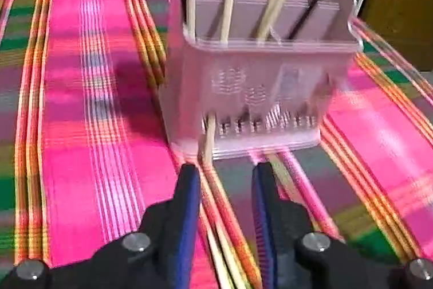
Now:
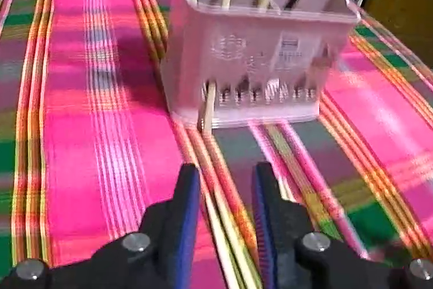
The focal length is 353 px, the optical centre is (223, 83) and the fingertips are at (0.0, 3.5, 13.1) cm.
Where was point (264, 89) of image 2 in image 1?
[265, 118]
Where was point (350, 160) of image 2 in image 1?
[352, 186]
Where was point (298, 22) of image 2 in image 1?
[299, 54]
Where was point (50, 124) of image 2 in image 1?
[49, 158]
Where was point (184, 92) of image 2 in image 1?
[184, 124]
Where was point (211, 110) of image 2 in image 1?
[211, 143]
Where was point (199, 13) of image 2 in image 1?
[197, 50]
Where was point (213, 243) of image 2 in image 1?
[216, 278]
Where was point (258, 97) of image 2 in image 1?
[258, 126]
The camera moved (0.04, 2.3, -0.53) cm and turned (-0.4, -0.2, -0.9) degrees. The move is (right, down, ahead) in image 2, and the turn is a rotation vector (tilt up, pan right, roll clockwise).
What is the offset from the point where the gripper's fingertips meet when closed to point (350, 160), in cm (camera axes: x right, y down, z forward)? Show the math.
Same point in image 1: (352, 186)
Lens distortion: too large to triangulate
Depth by eye ≈ 29.6 cm
Right of the camera ≈ 11.4 cm
Down from the camera ≈ 6.9 cm
From the fingertips = (right, down, depth) - fingertips = (11.4, 6.9, 29.6) - (0.0, 3.5, 13.1) = (11.4, 3.4, 16.5) cm
Between the fingers? no
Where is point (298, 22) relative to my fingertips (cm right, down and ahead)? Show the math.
Same point in image 1: (299, 54)
Lens distortion: small
Corrected for the turn = (299, 54) rotated by (0.4, 0.2, 0.9) degrees = (301, 53)
Parallax in y = 53 - 22 = 31 px
Pixels from centre = 53 - 83 = -30 px
Depth = (focal length · move down - pixels from centre · move ahead) / parallax = (353 · 2.3 - (-30) · (-0.53)) / 31 = (811.9 - 15.9) / 31 = 796 / 31 = 25.7 cm
Right of the camera ≈ 5.6 cm
Down from the camera ≈ -4.5 cm
From the fingertips = (right, down, depth) - fingertips = (5.6, -4.5, 25.7) - (0.0, 3.5, 13.1) = (5.6, -8.0, 12.6) cm
Between the fingers? no
